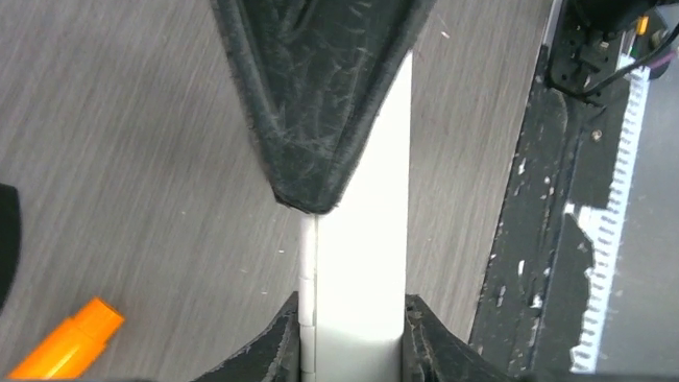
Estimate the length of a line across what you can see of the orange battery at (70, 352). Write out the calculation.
True size ~ 3.1 cm
Opposite edges: (51, 332), (86, 368)
Apparent size = sqrt((86 - 51)**2 + (368 - 332)**2) = 50 px
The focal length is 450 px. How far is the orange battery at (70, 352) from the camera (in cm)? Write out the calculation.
Distance = focal length * true size / apparent size = 450 * 3.1 / 50 = 27.9 cm
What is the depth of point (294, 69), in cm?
9.0
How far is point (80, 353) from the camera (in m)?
0.287
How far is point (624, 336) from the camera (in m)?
0.425
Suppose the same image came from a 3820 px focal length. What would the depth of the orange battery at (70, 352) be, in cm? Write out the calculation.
Distance = focal length * true size / apparent size = 3820 * 3.1 / 50 = 236.8 cm
